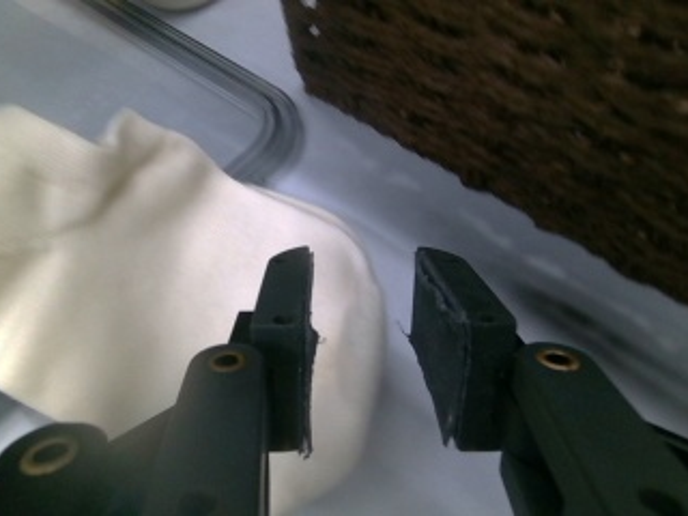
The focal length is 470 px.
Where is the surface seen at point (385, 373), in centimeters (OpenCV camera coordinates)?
(1.1, 3.0, 12.2)

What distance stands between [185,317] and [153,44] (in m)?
0.15

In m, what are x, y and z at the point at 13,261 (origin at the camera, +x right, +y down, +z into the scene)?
(-0.083, 0.001, 0.113)

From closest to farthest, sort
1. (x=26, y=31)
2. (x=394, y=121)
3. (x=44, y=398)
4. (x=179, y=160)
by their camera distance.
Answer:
(x=44, y=398)
(x=179, y=160)
(x=394, y=121)
(x=26, y=31)

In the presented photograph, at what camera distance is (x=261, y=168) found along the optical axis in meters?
0.17

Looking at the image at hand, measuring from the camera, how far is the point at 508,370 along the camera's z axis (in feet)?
0.24

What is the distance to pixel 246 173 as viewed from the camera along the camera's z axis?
170mm

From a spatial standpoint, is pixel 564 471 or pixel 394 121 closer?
pixel 564 471

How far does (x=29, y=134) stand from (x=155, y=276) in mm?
47

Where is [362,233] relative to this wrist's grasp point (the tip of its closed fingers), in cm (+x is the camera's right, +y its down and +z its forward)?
(0.3, -1.5, 4.4)

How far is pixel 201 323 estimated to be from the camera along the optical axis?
4.66 inches

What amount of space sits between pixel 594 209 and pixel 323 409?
92mm

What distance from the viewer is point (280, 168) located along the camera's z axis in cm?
17.0

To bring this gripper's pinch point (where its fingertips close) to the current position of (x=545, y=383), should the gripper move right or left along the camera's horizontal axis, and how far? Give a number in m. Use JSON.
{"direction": "right", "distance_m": 0.023}

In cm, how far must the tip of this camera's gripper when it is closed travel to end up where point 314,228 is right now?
3.4

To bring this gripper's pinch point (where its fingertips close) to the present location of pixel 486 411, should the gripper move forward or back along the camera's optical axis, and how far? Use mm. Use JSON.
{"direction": "back", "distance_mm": 39}

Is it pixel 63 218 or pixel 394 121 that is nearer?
pixel 63 218

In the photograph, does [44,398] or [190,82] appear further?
[190,82]

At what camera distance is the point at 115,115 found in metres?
0.19

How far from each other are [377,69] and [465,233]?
0.200 feet

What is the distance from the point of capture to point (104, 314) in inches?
4.31

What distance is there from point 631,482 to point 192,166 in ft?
0.39

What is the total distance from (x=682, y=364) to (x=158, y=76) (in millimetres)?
216

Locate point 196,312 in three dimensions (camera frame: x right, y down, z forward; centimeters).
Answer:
(-3.8, 1.4, 11.9)

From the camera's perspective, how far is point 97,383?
0.10 m

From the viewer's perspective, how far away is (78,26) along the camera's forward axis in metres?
0.22

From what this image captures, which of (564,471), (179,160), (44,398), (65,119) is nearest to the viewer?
(564,471)
